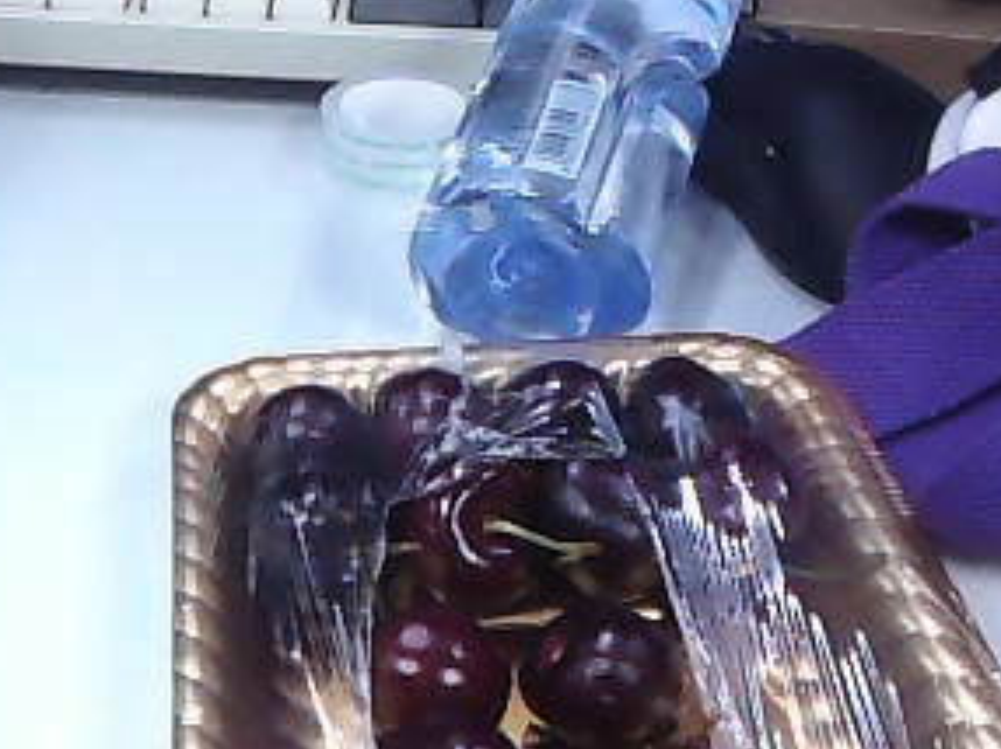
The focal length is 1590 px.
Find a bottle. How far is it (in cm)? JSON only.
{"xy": [561, 173], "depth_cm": 34.1}
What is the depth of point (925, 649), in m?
0.27
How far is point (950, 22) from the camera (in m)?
0.47
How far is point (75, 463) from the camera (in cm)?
35.1
